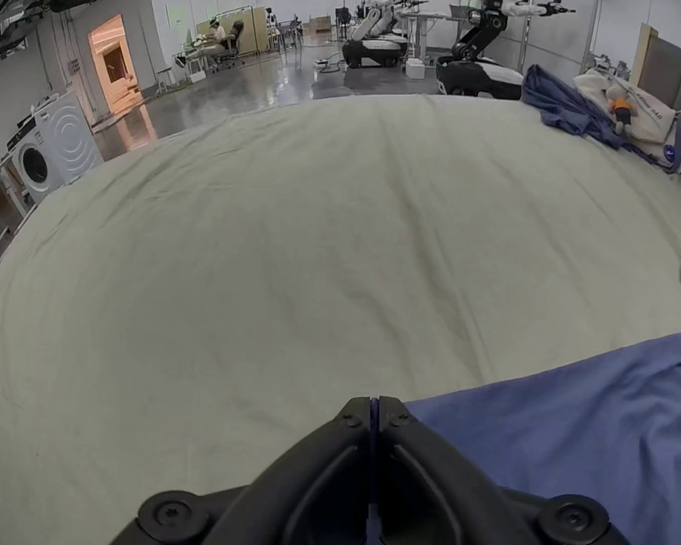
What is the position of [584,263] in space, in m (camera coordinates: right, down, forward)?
(0.238, -0.010, 0.211)

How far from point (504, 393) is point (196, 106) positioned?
4.08m

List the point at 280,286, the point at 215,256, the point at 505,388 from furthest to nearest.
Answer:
the point at 215,256 → the point at 280,286 → the point at 505,388

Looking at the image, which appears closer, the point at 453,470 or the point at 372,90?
the point at 453,470

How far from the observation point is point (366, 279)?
0.23 metres

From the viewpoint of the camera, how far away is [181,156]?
1.524 ft

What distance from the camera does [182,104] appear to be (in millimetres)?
3303

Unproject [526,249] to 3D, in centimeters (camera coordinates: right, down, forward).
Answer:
(17.5, -2.2, 23.0)

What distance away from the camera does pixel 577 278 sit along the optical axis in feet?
0.66

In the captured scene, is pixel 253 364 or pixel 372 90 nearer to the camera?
pixel 253 364

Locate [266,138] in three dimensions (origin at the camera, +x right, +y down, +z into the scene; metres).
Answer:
(-0.130, -0.228, 0.449)

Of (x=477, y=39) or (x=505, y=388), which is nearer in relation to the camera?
(x=505, y=388)

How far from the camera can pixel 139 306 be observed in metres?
0.24

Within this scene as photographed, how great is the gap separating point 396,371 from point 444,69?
2411 mm

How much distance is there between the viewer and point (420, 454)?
6.7cm

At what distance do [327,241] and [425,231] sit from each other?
3.64 inches

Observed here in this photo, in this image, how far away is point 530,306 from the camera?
0.630ft

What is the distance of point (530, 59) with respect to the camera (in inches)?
76.67

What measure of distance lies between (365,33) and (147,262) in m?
3.85

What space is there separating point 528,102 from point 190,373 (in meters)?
0.85

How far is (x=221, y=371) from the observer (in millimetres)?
189

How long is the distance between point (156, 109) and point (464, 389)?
17.562 ft

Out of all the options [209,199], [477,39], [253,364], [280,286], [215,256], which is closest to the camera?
[253,364]
